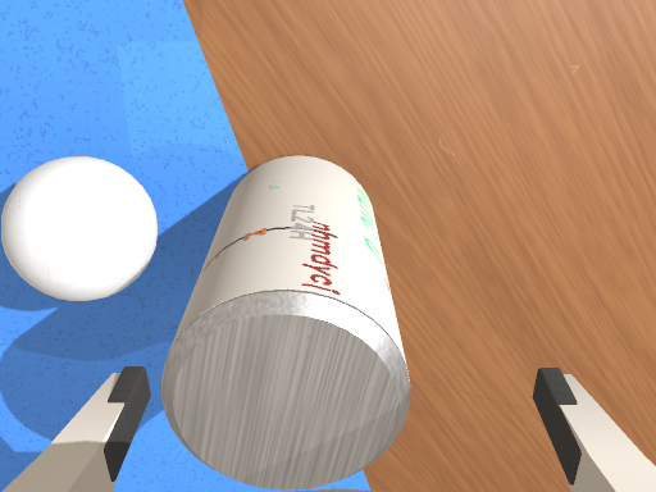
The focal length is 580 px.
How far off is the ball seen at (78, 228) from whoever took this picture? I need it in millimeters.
About 204 millimeters
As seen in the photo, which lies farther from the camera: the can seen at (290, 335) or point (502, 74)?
Point (502, 74)
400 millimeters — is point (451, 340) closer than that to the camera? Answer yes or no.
Yes
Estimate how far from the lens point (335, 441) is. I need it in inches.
About 6.2 inches
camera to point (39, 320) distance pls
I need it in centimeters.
About 28.2 centimeters
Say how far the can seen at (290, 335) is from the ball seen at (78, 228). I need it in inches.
About 4.1 inches
